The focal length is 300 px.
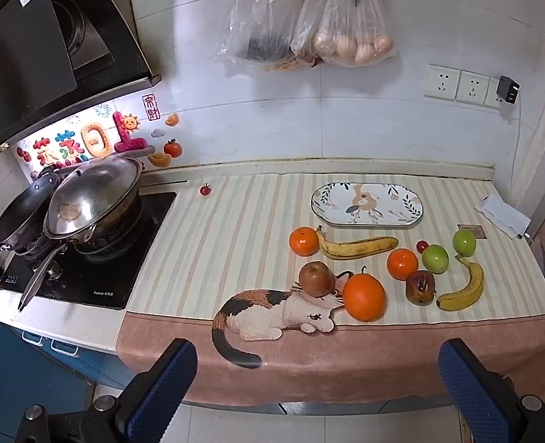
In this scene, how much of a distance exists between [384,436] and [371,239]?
895 mm

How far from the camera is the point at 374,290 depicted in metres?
0.479

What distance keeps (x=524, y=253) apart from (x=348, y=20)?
690 mm

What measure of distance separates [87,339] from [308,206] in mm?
641

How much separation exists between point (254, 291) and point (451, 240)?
471mm

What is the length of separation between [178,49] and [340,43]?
39.9 cm

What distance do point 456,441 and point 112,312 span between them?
4.406 ft

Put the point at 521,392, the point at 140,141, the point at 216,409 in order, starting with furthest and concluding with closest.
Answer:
the point at 216,409, the point at 140,141, the point at 521,392

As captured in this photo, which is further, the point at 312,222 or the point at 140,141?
the point at 140,141

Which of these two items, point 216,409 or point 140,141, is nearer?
point 140,141

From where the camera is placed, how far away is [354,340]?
1.561 feet

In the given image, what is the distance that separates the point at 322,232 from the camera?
67.8cm

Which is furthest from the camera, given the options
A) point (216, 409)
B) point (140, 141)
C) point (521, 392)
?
point (216, 409)

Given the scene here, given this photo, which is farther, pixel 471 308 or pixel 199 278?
pixel 199 278

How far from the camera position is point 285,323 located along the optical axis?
0.523 m

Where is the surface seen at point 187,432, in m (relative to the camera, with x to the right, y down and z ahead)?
(-0.411, 0.896, 1.015)

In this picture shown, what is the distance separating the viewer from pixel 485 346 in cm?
41.0

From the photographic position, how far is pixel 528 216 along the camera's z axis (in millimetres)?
662

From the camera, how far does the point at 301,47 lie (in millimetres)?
509

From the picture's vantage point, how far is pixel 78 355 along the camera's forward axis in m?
0.631

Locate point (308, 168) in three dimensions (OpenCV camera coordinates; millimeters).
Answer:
(101, -155, 849)

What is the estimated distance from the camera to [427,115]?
0.678 metres

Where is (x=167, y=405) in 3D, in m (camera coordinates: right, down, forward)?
(-0.040, 0.062, 0.084)
